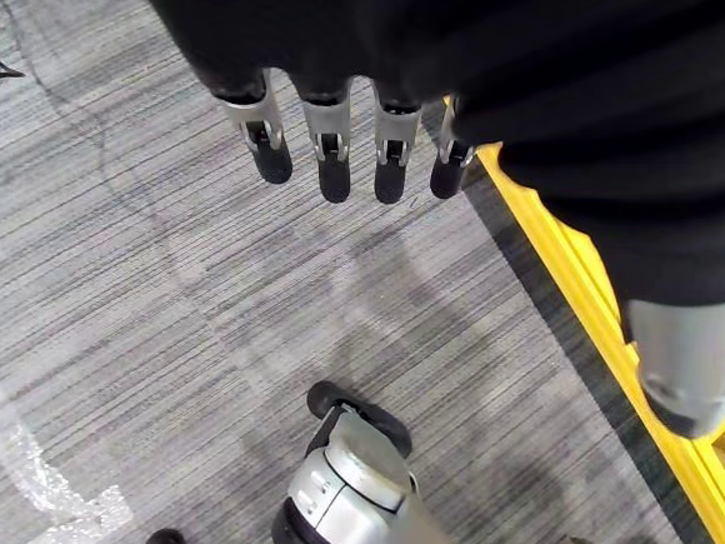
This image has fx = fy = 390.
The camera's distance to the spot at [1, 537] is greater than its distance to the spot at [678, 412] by 45.1 centimeters.
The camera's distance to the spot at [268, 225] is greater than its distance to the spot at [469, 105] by 54.7 centimeters.
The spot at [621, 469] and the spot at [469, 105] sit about 74.3 centimeters from each other.
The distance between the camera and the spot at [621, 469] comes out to 59.2 centimeters.
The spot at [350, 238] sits 61.5 centimeters from the camera.
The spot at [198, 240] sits 59.8 centimeters from the camera.
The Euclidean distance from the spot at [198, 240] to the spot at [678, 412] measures 61.0 centimeters.
